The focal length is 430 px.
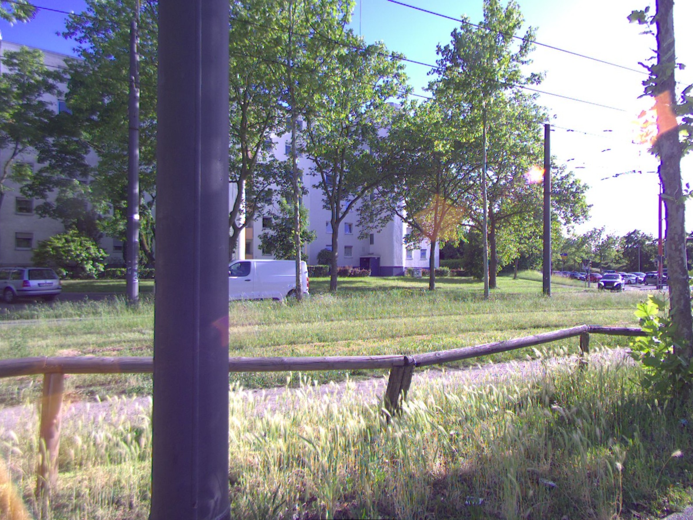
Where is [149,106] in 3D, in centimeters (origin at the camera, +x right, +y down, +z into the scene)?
(-84, -62, 184)

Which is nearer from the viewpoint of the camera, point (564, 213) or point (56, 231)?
point (564, 213)

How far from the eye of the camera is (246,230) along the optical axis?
46.1m

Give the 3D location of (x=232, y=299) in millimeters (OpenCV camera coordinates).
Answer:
(-3755, 1254, 14244)

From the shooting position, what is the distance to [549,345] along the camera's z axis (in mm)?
7408

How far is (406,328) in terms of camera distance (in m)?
9.25

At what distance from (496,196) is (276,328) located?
33774 millimetres

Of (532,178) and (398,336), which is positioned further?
(532,178)

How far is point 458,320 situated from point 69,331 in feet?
27.8

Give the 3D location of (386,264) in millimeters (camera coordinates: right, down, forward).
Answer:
(4927, 603, 51487)

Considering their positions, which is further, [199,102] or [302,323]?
[302,323]

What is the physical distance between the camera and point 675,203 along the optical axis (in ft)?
13.8

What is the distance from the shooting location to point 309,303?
589 inches

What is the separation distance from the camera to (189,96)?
6.07 ft

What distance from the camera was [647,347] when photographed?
4479 millimetres

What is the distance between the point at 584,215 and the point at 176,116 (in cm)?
3684

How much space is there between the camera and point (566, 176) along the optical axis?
103ft

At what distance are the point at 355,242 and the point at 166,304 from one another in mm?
41407

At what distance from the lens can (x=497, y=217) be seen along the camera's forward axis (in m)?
40.5

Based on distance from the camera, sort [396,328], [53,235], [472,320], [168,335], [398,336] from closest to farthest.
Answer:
[168,335] → [398,336] → [396,328] → [472,320] → [53,235]

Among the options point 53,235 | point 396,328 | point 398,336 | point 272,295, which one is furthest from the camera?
point 53,235

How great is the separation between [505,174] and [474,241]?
18725mm

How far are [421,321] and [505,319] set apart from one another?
7.89ft
